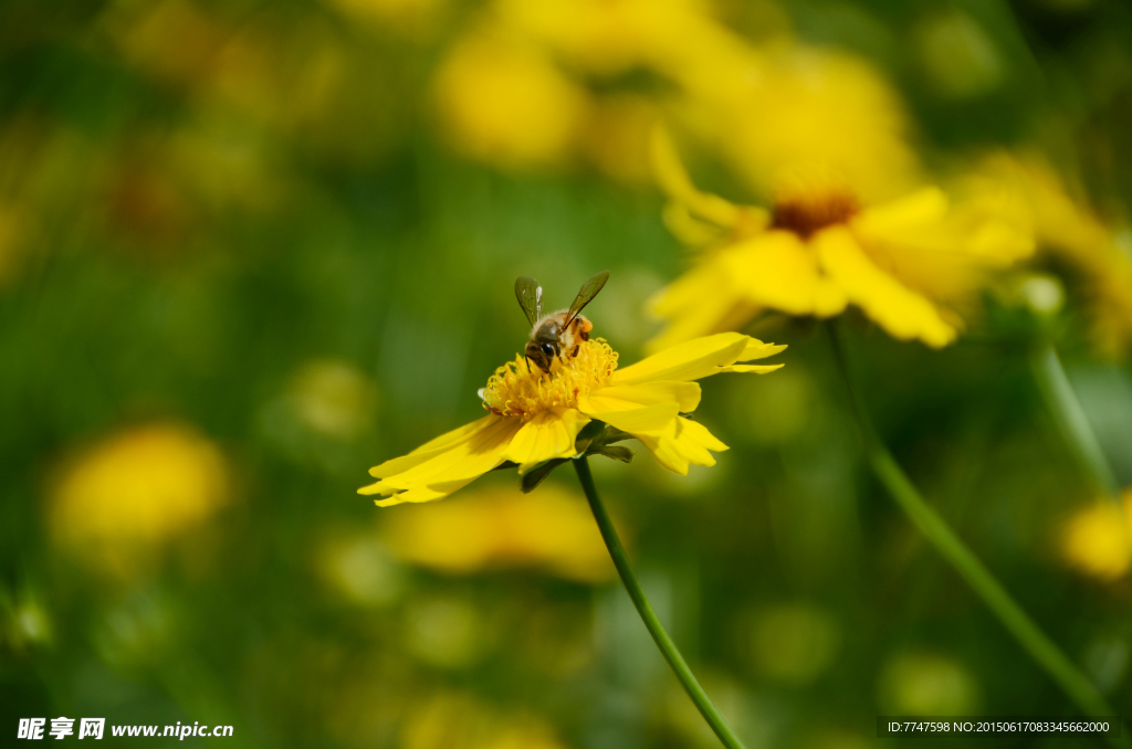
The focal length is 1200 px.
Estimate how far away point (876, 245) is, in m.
0.17
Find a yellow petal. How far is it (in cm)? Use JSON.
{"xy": [691, 359], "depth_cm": 12.4}
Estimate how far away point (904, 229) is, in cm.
16.4
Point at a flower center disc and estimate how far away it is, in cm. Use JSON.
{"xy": [551, 386], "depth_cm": 13.6}
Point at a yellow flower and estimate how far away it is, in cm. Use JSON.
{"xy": [568, 408], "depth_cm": 13.3}
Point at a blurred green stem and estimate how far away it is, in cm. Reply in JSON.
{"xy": [968, 562], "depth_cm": 13.4}
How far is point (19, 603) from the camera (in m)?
0.15
